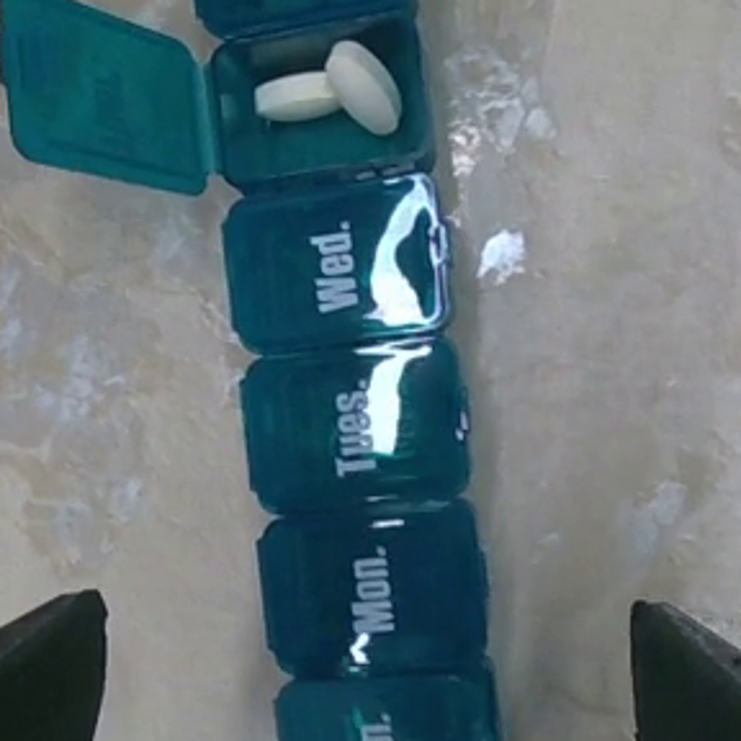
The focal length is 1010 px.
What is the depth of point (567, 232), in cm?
19.2
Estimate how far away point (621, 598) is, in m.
0.192
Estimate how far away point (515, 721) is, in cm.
19.5
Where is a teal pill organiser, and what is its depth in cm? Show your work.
Pixel: (333, 268)
Edge pixels: (227, 280), (449, 251)
Apparent span = √((449 - 227)² + (280 - 251)²) = 224 px
Real span ≈ 4.0 cm
Depth = focal length · real span / apparent span = 1010 · 4.0 / 224 = 18.0 cm
